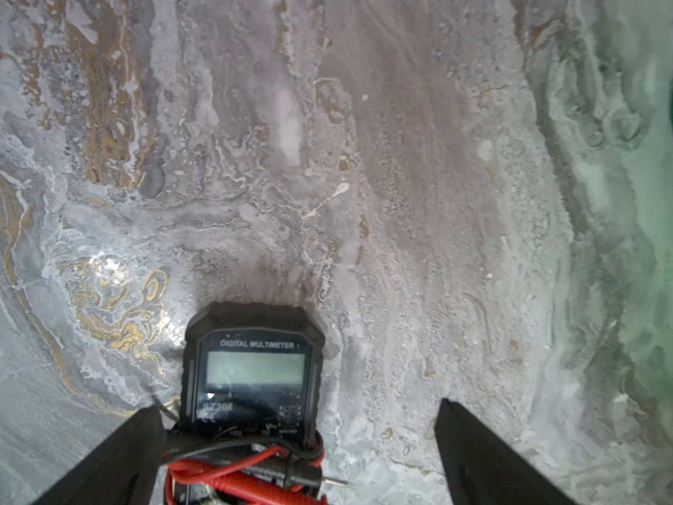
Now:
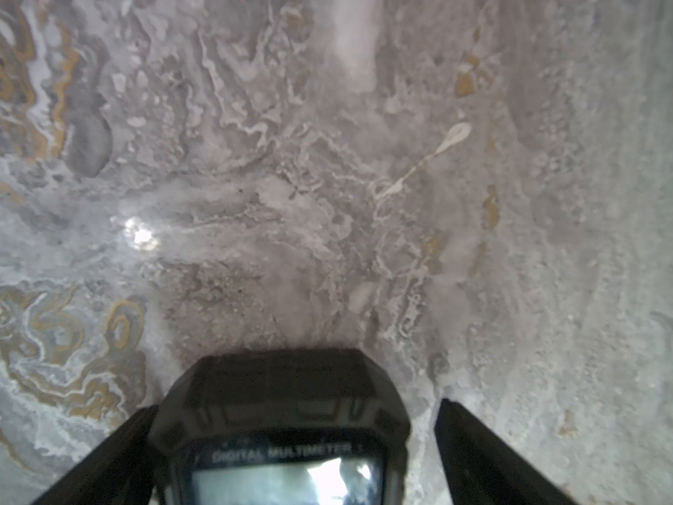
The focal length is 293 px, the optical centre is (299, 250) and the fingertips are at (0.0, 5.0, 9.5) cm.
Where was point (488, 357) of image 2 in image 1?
[373, 317]
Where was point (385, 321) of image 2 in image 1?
[309, 290]
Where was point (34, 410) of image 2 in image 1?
[86, 342]
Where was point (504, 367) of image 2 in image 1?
[383, 325]
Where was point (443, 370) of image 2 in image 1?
[346, 325]
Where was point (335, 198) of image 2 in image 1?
[280, 217]
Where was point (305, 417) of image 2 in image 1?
[271, 325]
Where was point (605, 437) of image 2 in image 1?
[454, 380]
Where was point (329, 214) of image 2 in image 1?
[277, 225]
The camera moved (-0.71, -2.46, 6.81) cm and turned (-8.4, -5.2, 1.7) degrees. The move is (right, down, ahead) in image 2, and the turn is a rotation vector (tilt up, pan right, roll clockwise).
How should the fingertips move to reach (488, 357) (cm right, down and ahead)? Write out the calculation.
In image 1: (373, 317)
Lens distortion: small
Without the rotation = (373, 317) rotated by (8.4, 5.2, -1.7) degrees = (401, 272)
Parallax in x = 401 - 488 = -87 px
Pixels from centre = 401 - 299 = 102 px
Depth = (focal length * move right - pixels from centre * move ahead) / parallax = (293 * (-0.71) - 102 * 6.81) / (-87) = (-208.03 - 694.62) / (-87) = -902.65 / (-87) = 10.4 cm
Right of the camera ≈ 6.7 cm
Down from the camera ≈ 3.6 cm
From the fingertips = (right, down, depth) - fingertips = (6.7, 3.6, 10.4) - (0.0, 5.0, 9.5) = (6.7, -1.4, 0.9) cm
Would the fingertips close on that exact spot? no
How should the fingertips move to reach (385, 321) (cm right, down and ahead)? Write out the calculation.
In image 1: (309, 290)
Lens distortion: small
Without the rotation = (309, 290) rotated by (8.4, 5.2, -1.7) degrees = (336, 246)
Parallax in y = 246 - 321 = -75 px
Pixels from centre = 246 - 250 = -4 px
Depth = (focal length * move down - pixels from centre * move ahead) / parallax = (293 * (-2.46) - (-4) * 6.81) / (-75) = (-720.78 - (-27.24)) / (-75) = -693.54 / (-75) = 9.2 cm
Right of the camera = (x - centre x) * depth / focal length = (385 - 299) * 9.2 / 293 = 2.7 cm
Down from the camera = (y - centre y) * depth / focal length = (321 - 250) * 9.2 / 293 = 2.2 cm
From the fingertips = (right, down, depth) - fingertips = (2.7, 2.2, 9.2) - (0.0, 5.0, 9.5) = (2.7, -2.8, -0.3) cm
Would the fingertips close on that exact spot? no
